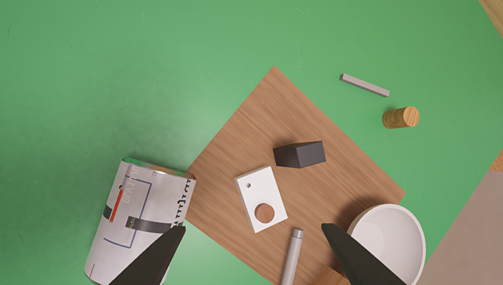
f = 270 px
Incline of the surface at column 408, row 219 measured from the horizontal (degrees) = 72
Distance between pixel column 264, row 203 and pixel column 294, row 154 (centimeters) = 7.3
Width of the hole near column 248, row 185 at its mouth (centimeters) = 0.6
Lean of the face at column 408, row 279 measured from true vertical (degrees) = 16
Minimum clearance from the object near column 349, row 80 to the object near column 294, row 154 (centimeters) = 11.4
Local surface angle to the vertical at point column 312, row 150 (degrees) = 90
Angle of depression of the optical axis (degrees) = 73
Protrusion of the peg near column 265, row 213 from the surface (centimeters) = 1.0
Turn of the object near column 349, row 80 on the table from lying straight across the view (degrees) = 14
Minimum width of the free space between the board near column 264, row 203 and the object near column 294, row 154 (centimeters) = 1.3
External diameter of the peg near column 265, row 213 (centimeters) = 2.2
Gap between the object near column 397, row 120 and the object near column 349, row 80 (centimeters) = 2.0
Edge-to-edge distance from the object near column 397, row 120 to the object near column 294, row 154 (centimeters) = 14.7
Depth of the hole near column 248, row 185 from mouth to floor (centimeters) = 1.0
